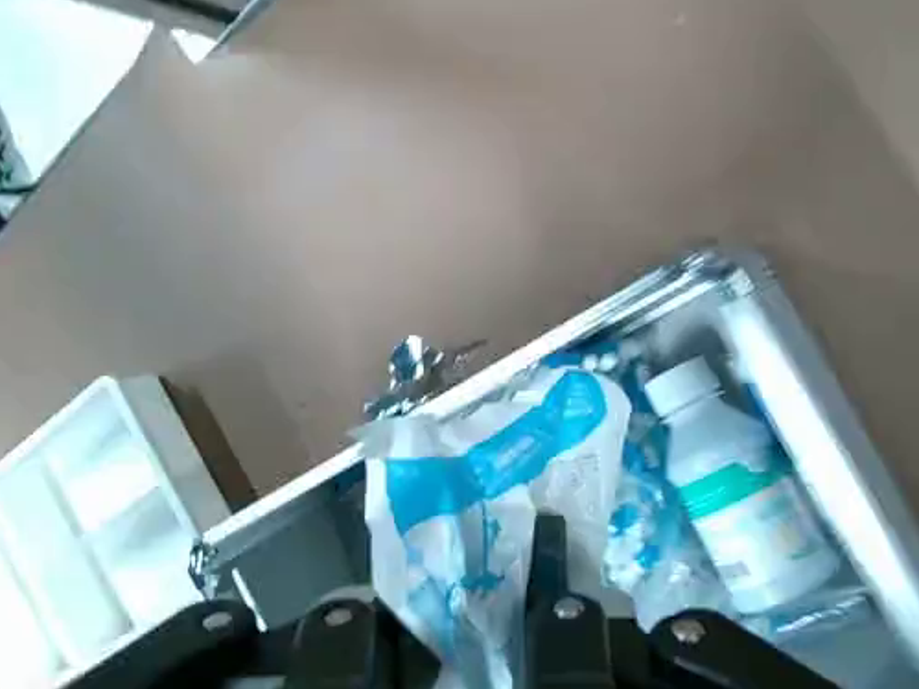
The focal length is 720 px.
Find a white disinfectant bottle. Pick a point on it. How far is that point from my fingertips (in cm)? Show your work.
Where the fingertips would meet: pixel (504, 547), depth ≈ 15.6 cm
White disinfectant bottle: pixel (732, 474), depth ≈ 27.5 cm
Ahead = object depth - fingertip depth = 27.5 - 15.6 = 11.9 cm
Right of the fingertips ≈ 8.1 cm
Down from the fingertips ≈ 1.4 cm
Total distance = √(ahead² + right² + down²) = √(11.9² + 8.1² + 1.4²) = 14.5 cm
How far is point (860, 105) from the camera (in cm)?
29.3
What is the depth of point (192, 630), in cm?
10.2
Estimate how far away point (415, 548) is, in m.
0.121
